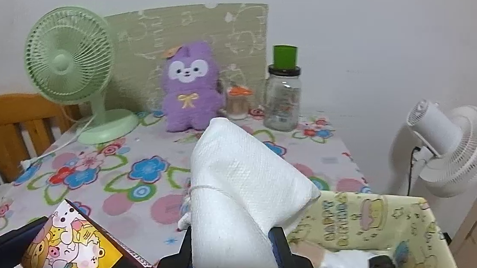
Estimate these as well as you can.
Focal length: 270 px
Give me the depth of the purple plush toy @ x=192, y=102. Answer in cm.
57 cm
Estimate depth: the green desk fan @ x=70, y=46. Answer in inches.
16 in
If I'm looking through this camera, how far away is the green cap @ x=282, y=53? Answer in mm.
507 mm
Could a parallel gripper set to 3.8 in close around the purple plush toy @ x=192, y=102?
no
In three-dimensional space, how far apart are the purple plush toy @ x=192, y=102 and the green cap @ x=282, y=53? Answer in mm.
222 mm
